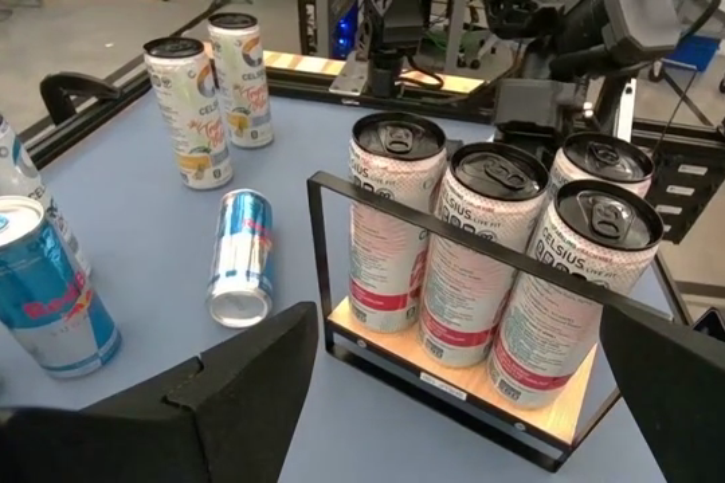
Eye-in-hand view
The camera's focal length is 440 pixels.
Query: Planning a pinch grasp on the newest can at <176, 58>: how wide is it in centimeters? Reply in plain English.
Result: Edge to edge, the newest can at <176, 58> spans 5.2 cm.
Query: The length of the newest can at <176, 58> is what in centimeters? Reply in plain English.
Result: At its longest, the newest can at <176, 58> measures roughly 15.6 cm.
Query: Quick check: how far is the pale can at <494, 179> from the newest can at <176, 58> in centimeters? Reply in plain English.
Result: In the real scene, the pale can at <494, 179> and the newest can at <176, 58> are separated by 35.1 cm, point to point.
Query: Which object lies further away from the lens, the pale can at <494, 179> or the newest can at <176, 58>? Reply in plain English.
Result: Measured from the camera, the farther of the pale can at <494, 179> and the newest can at <176, 58> is the newest can.
